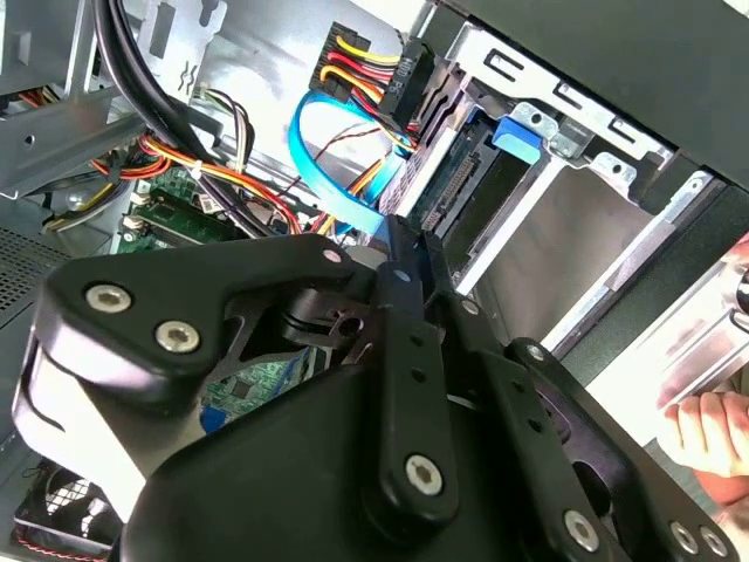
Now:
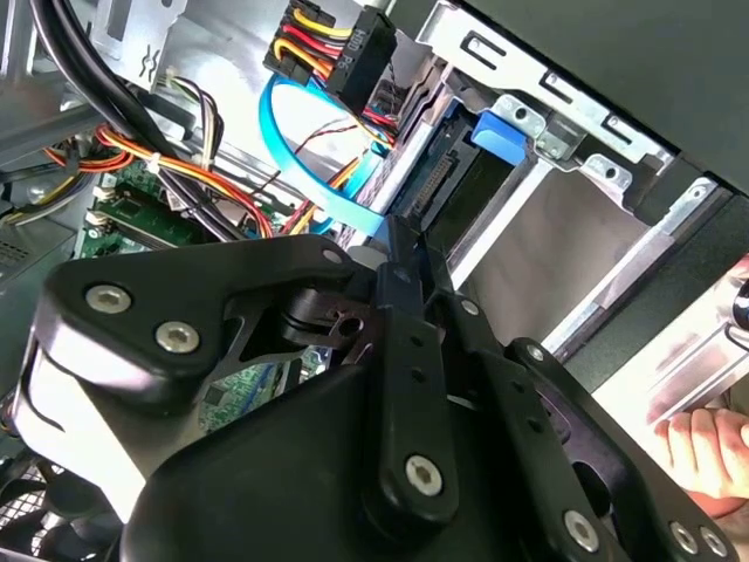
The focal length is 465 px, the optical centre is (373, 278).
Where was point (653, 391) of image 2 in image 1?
[663, 376]
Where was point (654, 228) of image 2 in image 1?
[657, 217]
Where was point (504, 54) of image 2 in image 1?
[522, 68]
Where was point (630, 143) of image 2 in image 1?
[633, 142]
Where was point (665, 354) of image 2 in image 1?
[674, 340]
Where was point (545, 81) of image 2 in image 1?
[558, 90]
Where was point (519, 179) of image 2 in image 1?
[534, 176]
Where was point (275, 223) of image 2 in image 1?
[300, 222]
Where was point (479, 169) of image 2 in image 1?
[499, 168]
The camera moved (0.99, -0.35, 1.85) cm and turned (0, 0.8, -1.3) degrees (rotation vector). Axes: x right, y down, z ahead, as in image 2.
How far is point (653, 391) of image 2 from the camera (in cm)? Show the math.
Same point in image 1: (663, 376)
Lens distortion: small
With the camera's turn undone = (663, 376) rotated by (0, -0.8, 1.3) degrees = (652, 382)
Disparity in y = 382 − 391 = -9 px, too small to triangulate
Estimated depth ≈ 39.9 cm
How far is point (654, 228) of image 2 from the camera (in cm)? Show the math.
Same point in image 1: (657, 217)
Lens distortion: small
With the camera's turn undone = (657, 217) rotated by (0, -0.8, 1.3) degrees = (649, 224)
Disparity in x = 649 − 654 = -5 px, too small to triangulate
Estimated depth ≈ 14.6 cm
